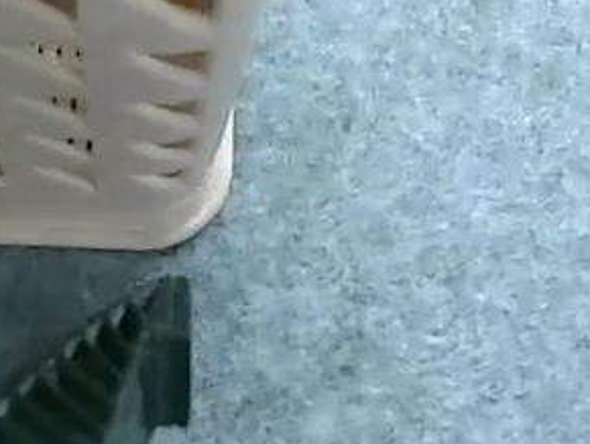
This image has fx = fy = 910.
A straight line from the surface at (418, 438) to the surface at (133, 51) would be 10.9 centimetres long.
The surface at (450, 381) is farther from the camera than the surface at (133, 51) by 8.0 centimetres.
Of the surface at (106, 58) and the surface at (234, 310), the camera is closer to the surface at (106, 58).
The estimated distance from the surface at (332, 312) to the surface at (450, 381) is 2.8 centimetres.
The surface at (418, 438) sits 19.1 centimetres from the camera.
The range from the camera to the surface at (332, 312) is 19.7 centimetres.
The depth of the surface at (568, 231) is 21.0 centimetres.
